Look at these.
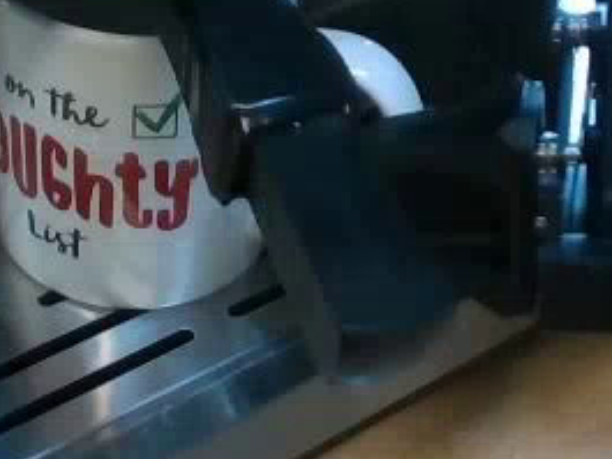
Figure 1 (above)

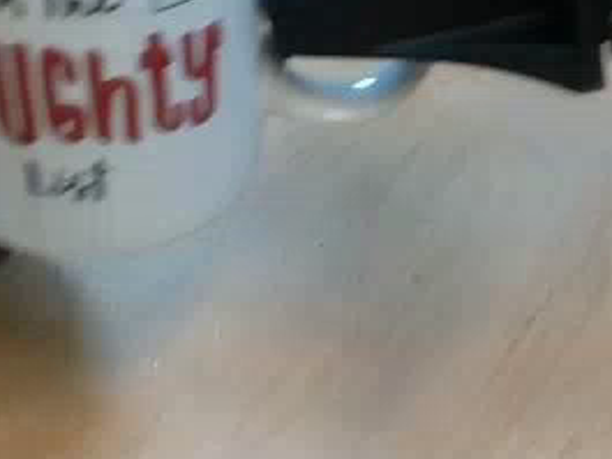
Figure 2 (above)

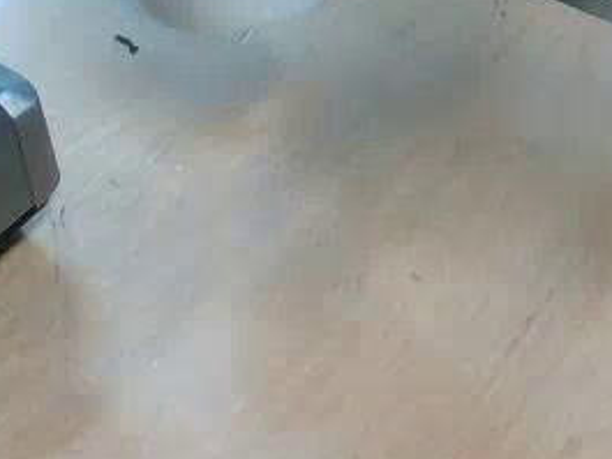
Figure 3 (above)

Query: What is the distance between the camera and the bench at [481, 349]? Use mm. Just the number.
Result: 485
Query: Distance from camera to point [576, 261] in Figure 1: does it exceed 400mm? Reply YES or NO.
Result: NO
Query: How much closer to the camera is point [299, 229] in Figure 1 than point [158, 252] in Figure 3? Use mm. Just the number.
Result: 276
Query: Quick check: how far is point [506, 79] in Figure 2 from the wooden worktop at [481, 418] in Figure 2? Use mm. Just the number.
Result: 195
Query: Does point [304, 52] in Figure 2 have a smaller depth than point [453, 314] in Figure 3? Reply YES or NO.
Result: YES
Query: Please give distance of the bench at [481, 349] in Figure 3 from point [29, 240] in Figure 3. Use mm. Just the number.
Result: 162
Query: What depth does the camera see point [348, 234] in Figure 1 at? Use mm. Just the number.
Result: 220
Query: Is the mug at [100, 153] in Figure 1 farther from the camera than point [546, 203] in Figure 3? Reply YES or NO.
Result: NO
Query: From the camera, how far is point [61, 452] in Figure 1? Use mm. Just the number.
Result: 351
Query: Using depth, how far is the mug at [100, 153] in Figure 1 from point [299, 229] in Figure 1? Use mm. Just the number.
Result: 131
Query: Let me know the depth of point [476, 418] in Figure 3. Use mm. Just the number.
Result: 462
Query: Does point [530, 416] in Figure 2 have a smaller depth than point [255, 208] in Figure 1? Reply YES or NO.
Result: NO
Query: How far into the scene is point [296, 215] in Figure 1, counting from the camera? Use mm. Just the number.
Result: 223
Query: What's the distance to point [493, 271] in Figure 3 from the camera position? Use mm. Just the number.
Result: 516
